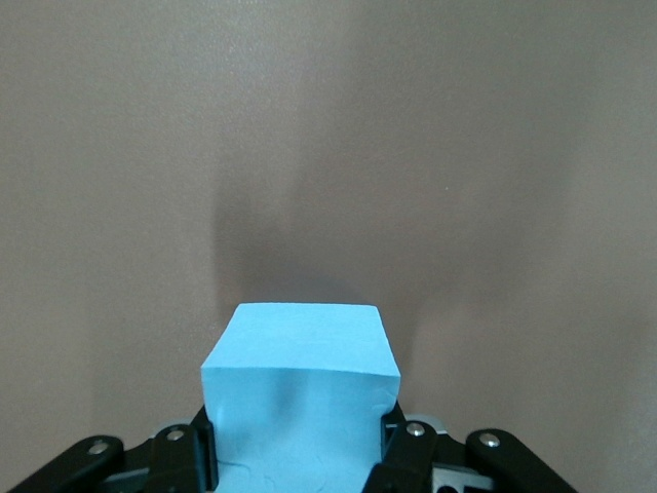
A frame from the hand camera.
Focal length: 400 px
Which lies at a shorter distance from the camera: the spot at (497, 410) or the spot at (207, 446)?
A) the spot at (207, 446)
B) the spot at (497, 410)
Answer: A
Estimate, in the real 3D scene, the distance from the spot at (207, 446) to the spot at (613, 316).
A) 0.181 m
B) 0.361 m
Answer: A
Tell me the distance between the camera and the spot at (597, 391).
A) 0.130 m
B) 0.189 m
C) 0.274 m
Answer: B
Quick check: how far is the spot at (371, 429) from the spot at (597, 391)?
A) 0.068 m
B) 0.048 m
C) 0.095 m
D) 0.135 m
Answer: D
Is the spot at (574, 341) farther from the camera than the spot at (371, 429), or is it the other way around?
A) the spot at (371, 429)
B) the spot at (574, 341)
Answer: B
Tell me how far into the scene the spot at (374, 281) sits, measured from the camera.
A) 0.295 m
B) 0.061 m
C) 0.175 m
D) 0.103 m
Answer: C
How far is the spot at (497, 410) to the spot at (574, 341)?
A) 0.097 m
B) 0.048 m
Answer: B
